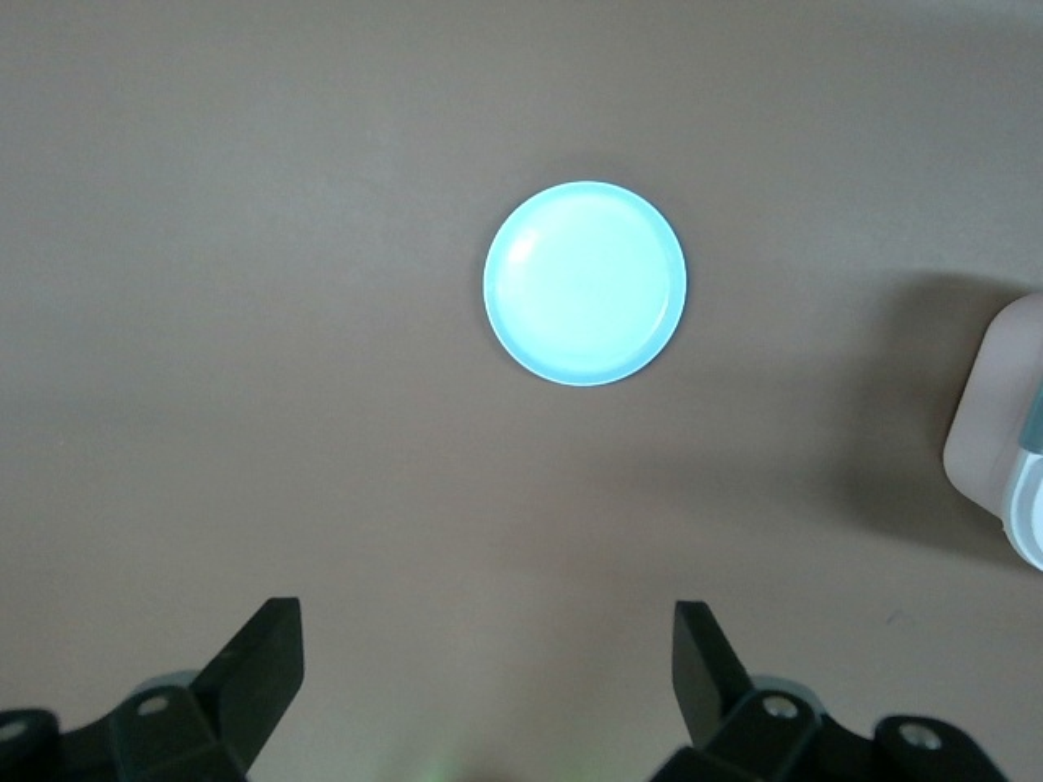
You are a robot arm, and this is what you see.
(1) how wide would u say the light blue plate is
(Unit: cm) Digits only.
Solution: 18.4
